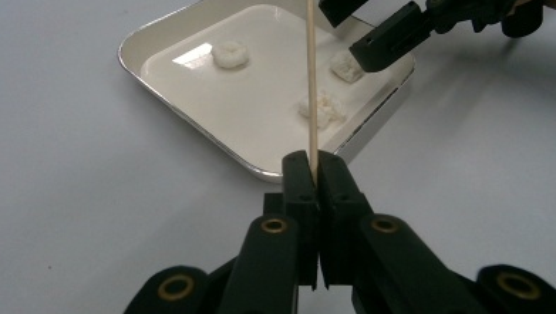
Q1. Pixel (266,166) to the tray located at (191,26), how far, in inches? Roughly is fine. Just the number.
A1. 5

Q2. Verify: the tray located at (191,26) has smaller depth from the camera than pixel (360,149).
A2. No

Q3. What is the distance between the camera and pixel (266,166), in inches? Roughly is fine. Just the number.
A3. 6

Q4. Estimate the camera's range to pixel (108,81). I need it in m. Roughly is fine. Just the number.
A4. 0.19

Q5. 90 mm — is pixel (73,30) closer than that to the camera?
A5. No

